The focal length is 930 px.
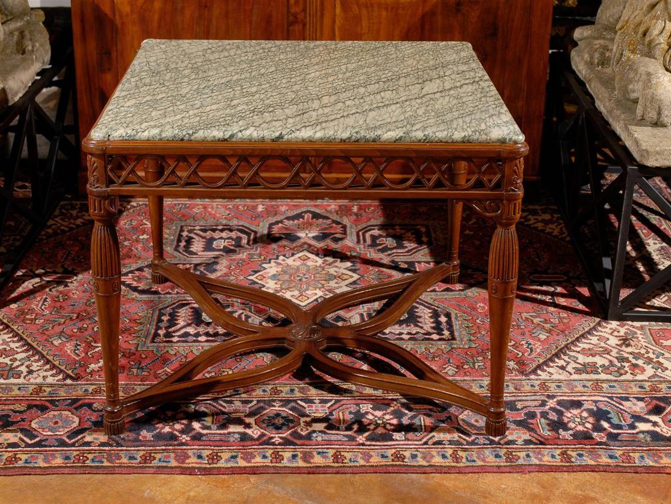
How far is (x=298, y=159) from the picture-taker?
8.61 feet

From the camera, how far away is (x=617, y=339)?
336 centimetres

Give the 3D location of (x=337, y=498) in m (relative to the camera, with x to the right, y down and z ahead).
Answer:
(0.01, 0.68, 2.56)

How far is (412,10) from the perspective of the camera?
13.6ft

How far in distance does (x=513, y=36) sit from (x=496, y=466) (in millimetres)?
2182

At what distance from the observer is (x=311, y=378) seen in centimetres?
310

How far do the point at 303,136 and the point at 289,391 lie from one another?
946 millimetres

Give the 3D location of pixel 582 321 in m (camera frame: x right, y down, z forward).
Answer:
(0.92, 0.26, 3.47)

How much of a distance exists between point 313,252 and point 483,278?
716 millimetres

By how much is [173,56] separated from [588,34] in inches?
77.7

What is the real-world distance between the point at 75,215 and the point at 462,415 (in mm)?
2150

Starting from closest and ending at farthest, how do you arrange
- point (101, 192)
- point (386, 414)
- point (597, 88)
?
point (101, 192) < point (386, 414) < point (597, 88)

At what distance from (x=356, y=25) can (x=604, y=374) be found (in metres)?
1.94

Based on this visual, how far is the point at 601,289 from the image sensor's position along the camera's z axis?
359 cm

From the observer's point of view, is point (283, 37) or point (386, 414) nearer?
point (386, 414)

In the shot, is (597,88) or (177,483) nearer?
(177,483)

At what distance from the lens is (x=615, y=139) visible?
353 cm

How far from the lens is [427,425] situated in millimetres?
2874

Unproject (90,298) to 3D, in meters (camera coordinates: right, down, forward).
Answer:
(-0.93, 0.18, 3.55)

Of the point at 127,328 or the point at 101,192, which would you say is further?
the point at 127,328

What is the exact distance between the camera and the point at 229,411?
9.62ft

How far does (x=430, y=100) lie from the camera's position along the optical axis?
2.67m

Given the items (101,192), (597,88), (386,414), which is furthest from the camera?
(597,88)
